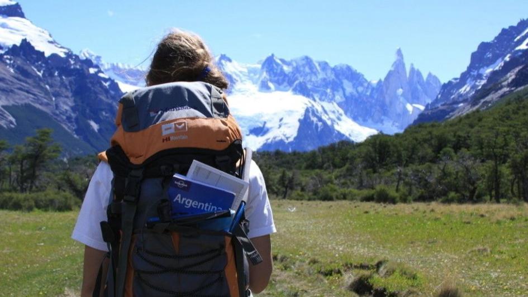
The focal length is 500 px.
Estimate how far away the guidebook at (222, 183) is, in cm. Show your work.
Opposite edges: (192, 162), (244, 199)
Real size across the line of sight ≈ 31.9 cm
Size in pixels = sqrt((244 - 192)^2 + (199 - 162)^2) = 64 px
Depth = focal length * real size / size in pixels = 500 * 31.9 / 64 = 249.2 cm
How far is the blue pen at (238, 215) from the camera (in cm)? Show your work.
Opposite edges: (244, 201), (232, 233)
Real size across the line of sight ≈ 17.9 cm
Size in pixels = sqrt((244 - 232)^2 + (233 - 201)^2) = 34 px
Depth = focal length * real size / size in pixels = 500 * 17.9 / 34 = 263.2 cm
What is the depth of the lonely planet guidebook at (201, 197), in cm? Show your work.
Opposite edges: (169, 187), (231, 208)
Real size across the line of sight ≈ 32.0 cm
Size in pixels = sqrt((231 - 169)^2 + (208 - 187)^2) = 65 px
Depth = focal length * real size / size in pixels = 500 * 32.0 / 65 = 246.2 cm
